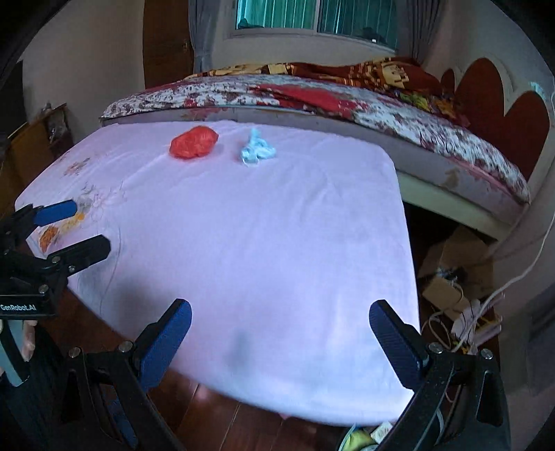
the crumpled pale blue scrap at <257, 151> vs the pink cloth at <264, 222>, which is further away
crumpled pale blue scrap
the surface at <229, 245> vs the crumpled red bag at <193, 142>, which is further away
crumpled red bag at <193, 142>
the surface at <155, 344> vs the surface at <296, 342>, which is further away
surface at <296, 342>
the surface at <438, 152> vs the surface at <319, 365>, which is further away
surface at <438, 152>
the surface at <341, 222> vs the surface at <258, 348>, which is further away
surface at <341, 222>
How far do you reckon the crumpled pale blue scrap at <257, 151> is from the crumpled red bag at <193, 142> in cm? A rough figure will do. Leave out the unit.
12
